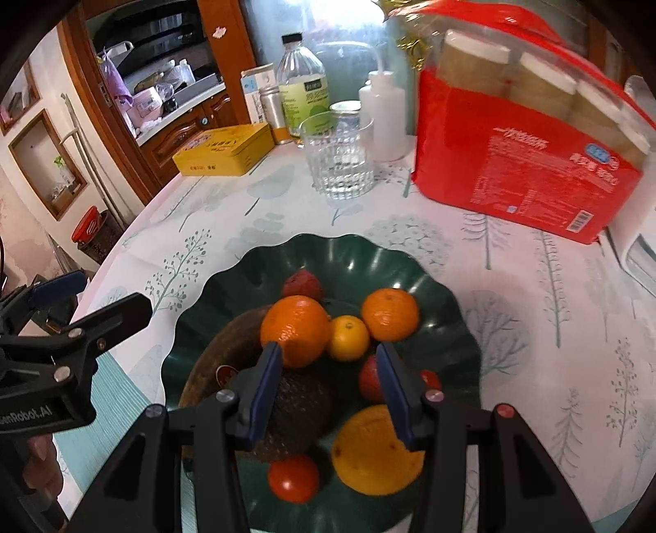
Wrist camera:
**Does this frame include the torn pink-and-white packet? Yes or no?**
no

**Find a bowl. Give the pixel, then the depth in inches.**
(451, 295), 6.7 inches

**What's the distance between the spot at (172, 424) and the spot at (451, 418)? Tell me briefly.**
Just about 3.6 inches.

